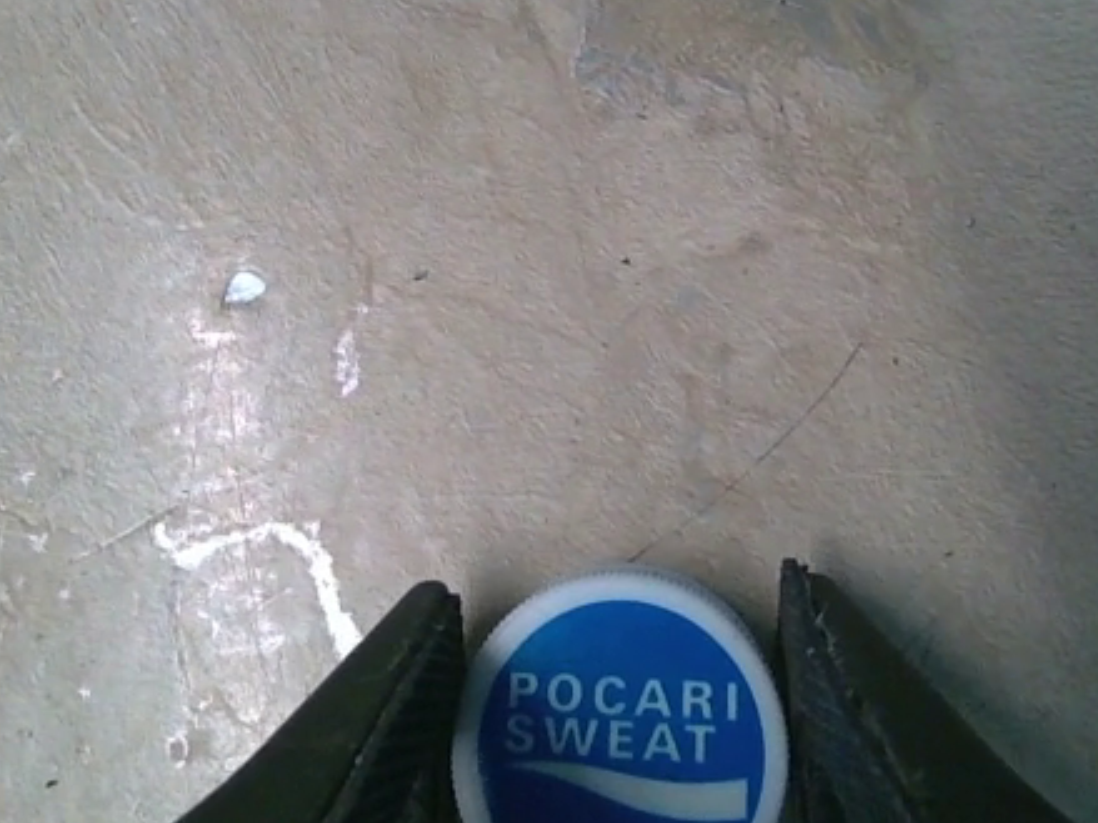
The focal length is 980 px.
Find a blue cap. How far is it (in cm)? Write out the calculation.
Pixel: (621, 731)
Endpoints: (456, 737), (784, 737)
Apparent size = 784 - 456 = 328 px
Physical size ≈ 2.9 cm
Depth = focal length * physical size / apparent size = 980 * 2.9 / 328 = 8.7 cm
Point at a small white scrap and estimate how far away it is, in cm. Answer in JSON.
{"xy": [243, 288], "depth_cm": 11.2}
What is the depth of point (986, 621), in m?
0.10
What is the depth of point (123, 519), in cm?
10.6
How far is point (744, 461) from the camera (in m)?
0.10
